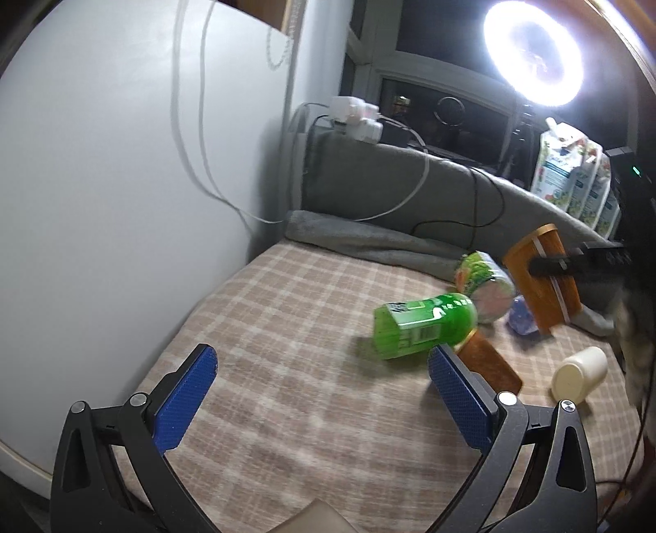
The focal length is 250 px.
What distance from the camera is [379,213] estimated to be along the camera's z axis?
449mm

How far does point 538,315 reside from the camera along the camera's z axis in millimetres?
158

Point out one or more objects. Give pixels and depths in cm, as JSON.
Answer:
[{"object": "green bottle", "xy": [424, 326], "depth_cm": 23.6}, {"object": "plaid tabletop", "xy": [287, 368], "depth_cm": 23.6}]

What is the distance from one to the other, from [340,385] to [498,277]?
25.5 cm

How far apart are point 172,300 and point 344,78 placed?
106.0cm

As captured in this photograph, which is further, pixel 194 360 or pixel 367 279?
pixel 367 279

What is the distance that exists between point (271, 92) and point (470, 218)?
41.4 centimetres

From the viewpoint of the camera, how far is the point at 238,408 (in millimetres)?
189

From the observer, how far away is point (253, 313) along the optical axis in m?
0.296

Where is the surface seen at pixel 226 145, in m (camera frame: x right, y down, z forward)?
(-0.137, -0.180, 0.306)

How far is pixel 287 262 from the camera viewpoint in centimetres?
39.9

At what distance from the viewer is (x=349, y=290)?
0.355 meters

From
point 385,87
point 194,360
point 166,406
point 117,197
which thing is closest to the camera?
point 166,406

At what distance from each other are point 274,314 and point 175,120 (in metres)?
0.259

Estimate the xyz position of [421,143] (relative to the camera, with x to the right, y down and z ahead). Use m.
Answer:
(0.172, -0.226, 0.378)

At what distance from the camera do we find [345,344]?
27.2 cm

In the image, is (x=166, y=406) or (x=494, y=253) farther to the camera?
(x=494, y=253)

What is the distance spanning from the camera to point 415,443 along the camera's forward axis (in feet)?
0.581
